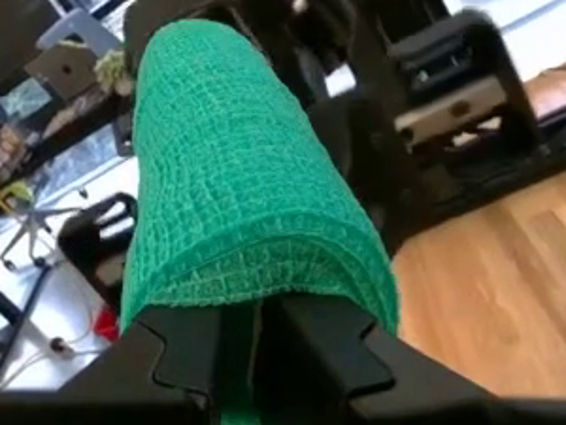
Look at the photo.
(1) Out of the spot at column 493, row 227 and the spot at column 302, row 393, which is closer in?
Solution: The spot at column 302, row 393.
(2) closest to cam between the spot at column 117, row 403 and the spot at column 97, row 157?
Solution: The spot at column 117, row 403.
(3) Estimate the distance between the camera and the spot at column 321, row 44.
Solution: Approximately 36.1 centimeters.
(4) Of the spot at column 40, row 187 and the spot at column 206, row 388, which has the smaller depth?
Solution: The spot at column 206, row 388.
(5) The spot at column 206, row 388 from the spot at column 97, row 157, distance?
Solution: Approximately 372.3 centimeters.
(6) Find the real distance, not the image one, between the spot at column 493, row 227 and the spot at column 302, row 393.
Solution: Approximately 61.3 centimeters.
